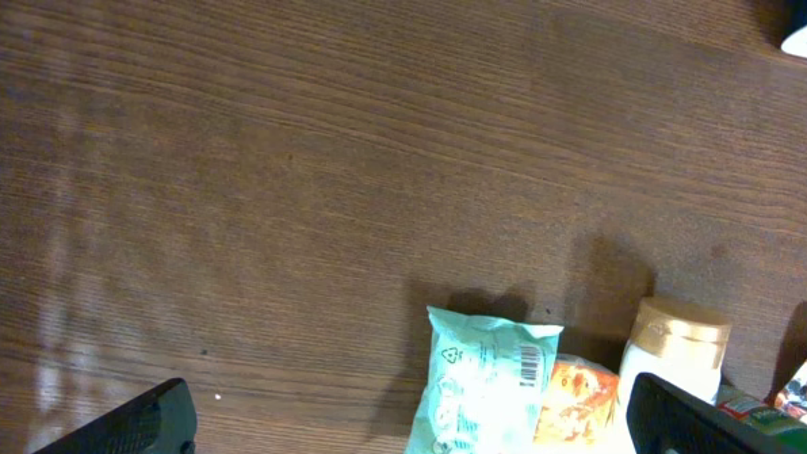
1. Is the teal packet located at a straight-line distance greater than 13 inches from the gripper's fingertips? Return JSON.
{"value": false}
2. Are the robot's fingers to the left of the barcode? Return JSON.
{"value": true}
